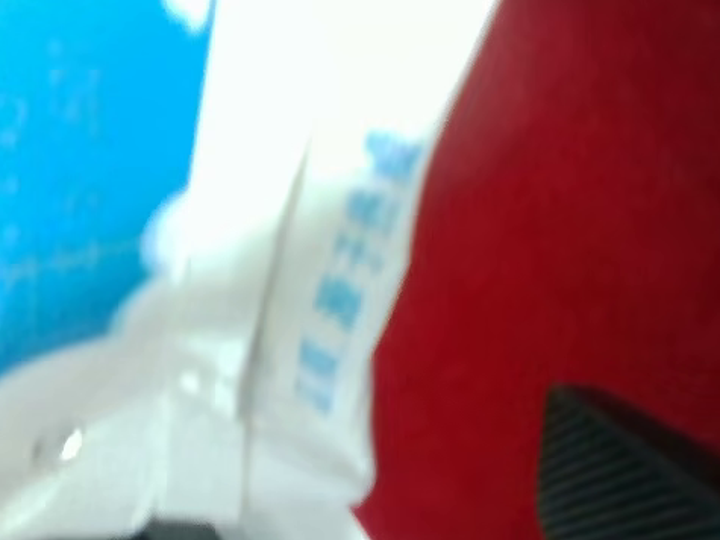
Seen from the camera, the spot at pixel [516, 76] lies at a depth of 346 mm.
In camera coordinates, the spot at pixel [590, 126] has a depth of 332 mm.
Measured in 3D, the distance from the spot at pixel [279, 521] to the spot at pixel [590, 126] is 222 mm.
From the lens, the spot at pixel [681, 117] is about 314 mm away.
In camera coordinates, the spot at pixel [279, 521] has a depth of 424 mm.
